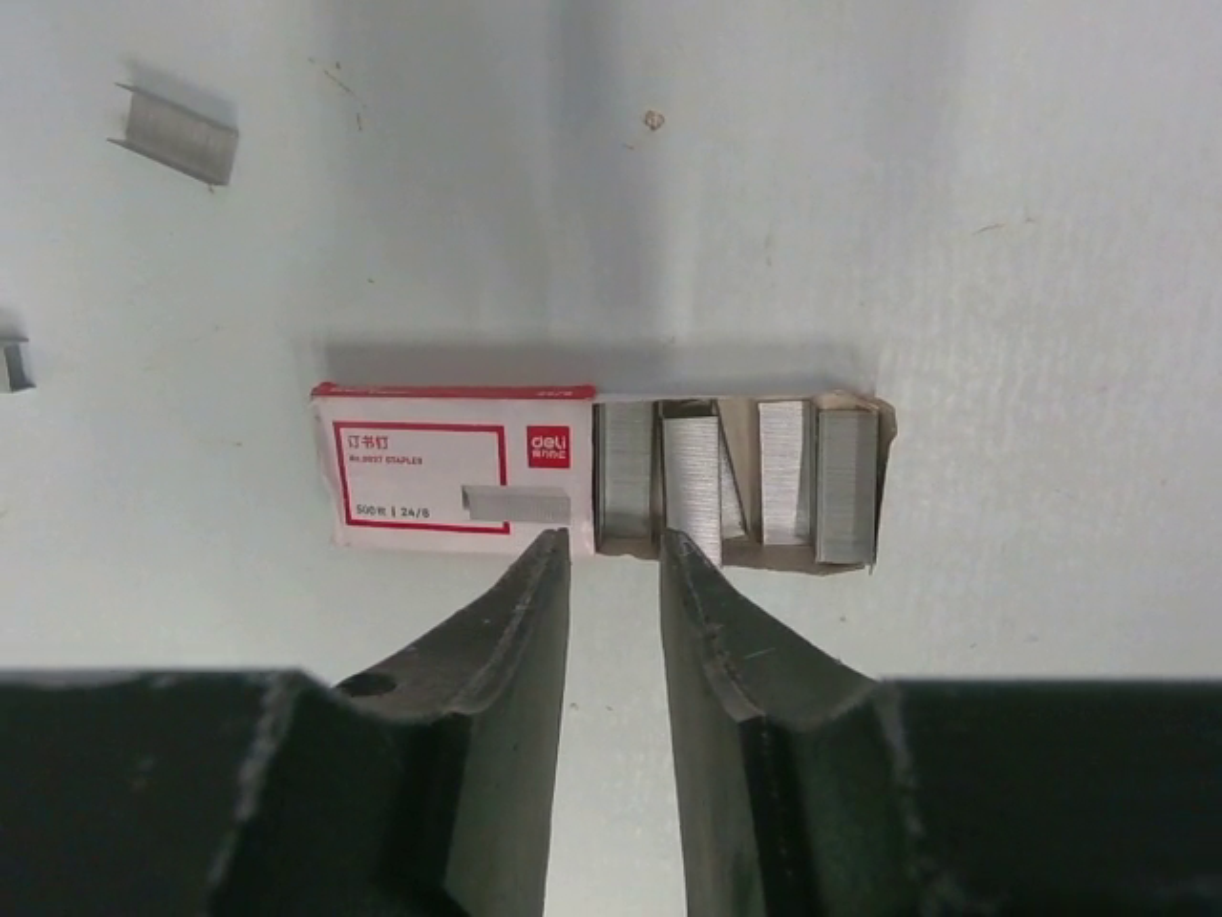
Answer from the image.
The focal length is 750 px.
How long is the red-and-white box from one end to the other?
2.5 inches.

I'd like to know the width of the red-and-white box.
1.5 inches.

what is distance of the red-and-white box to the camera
6.8 inches.

